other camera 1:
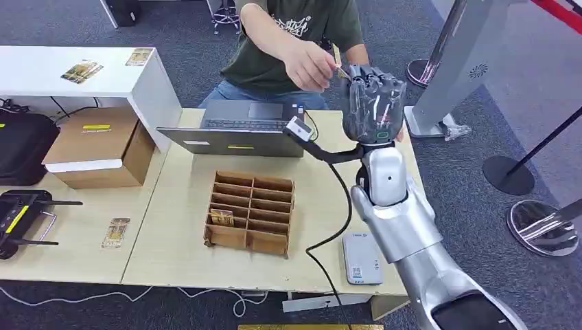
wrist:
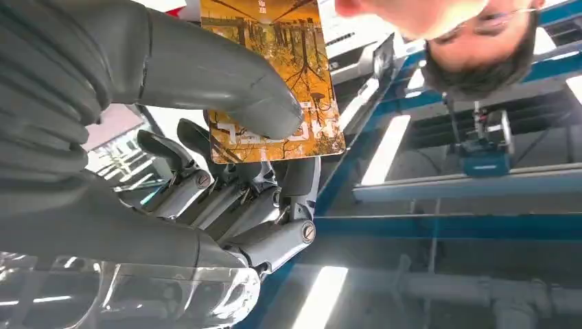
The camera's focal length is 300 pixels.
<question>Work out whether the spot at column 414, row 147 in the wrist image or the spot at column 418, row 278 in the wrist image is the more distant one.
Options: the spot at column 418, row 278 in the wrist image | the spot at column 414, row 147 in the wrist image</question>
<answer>the spot at column 414, row 147 in the wrist image</answer>
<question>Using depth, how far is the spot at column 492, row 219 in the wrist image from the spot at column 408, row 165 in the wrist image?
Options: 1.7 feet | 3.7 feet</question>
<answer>3.7 feet</answer>
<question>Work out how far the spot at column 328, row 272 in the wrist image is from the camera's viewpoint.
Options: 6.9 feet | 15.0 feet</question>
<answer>6.9 feet</answer>
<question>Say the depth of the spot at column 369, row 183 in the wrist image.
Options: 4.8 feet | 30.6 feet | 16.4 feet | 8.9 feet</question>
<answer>8.9 feet</answer>
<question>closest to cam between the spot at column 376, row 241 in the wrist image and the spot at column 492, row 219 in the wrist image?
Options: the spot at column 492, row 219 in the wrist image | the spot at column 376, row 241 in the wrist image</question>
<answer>the spot at column 492, row 219 in the wrist image</answer>
